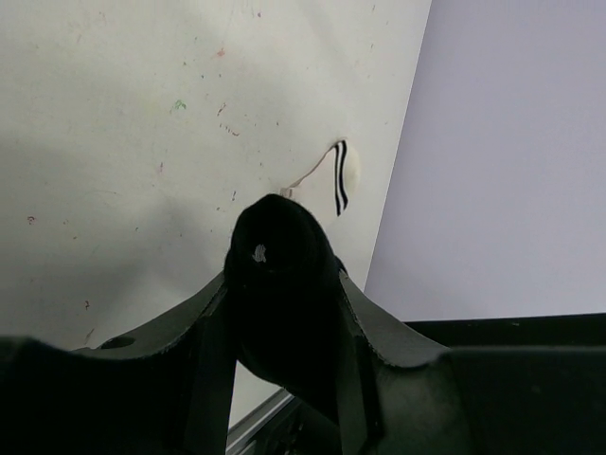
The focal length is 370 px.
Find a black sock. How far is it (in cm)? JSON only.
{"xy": [282, 265], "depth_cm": 12.4}
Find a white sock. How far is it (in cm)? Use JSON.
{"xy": [325, 190], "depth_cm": 35.3}
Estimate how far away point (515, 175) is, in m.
0.606
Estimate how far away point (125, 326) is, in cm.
16.9
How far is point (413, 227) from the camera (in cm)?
66.5
